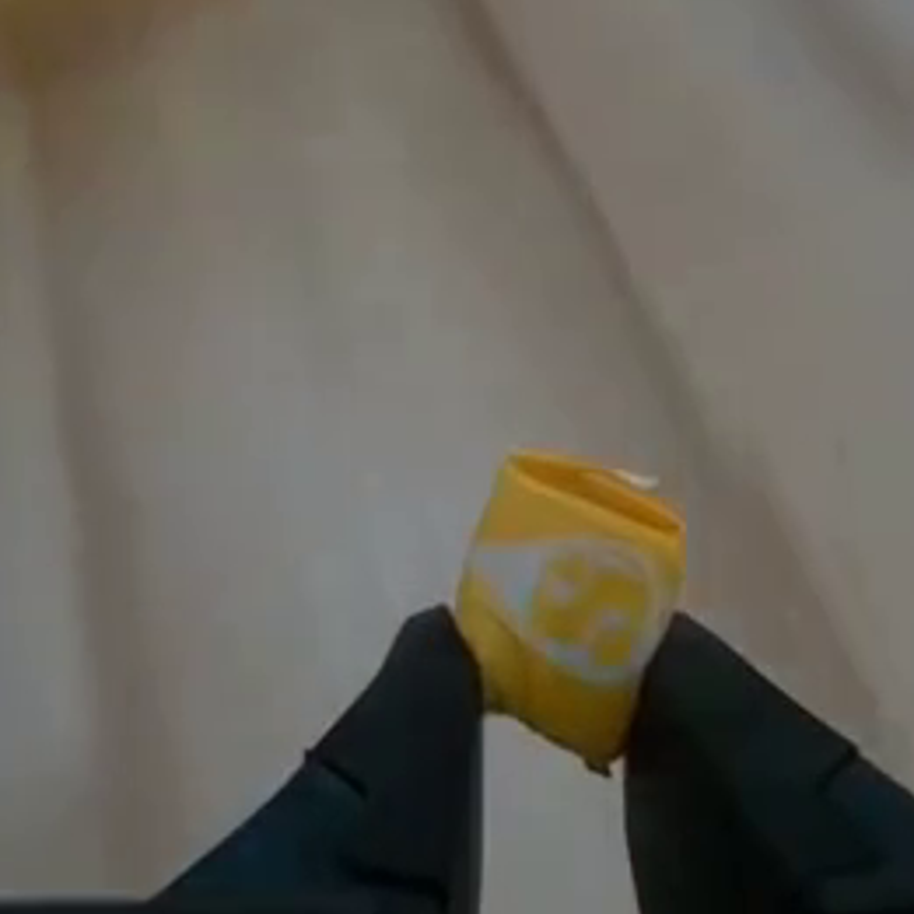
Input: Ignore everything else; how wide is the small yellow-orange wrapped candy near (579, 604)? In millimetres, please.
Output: 19 mm.
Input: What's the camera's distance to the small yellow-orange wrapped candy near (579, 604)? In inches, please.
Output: 4 in.
